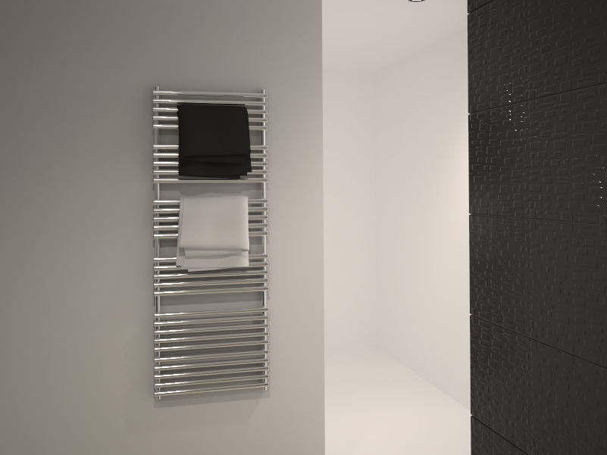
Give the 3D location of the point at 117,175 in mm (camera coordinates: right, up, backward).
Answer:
(-758, 215, -2767)

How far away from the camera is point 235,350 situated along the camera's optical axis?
292 cm

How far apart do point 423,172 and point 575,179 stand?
12.3 feet

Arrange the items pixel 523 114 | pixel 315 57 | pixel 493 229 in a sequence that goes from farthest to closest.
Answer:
1. pixel 315 57
2. pixel 493 229
3. pixel 523 114

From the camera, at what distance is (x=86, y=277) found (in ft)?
9.07

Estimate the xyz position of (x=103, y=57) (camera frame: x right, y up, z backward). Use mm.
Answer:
(-814, 694, -2723)

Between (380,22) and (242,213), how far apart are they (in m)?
2.03

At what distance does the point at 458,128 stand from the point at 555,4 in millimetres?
3118

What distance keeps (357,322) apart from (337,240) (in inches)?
30.8

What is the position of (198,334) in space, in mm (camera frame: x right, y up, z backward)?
(-439, -447, -2882)

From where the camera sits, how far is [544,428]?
154cm

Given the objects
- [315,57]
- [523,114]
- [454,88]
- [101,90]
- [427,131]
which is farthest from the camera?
[427,131]

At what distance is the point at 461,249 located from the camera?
4514mm

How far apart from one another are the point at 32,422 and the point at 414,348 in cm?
327

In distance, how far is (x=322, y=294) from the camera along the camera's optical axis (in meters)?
3.00

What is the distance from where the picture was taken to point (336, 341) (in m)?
6.18

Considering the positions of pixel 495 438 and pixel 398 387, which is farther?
pixel 398 387

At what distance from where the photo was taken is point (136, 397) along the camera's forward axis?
9.31 feet

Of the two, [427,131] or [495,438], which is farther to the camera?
[427,131]

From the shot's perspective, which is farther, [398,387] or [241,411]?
[398,387]

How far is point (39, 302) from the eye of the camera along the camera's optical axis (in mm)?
2730

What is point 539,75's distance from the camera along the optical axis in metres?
1.50

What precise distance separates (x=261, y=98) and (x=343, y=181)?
3.30 metres
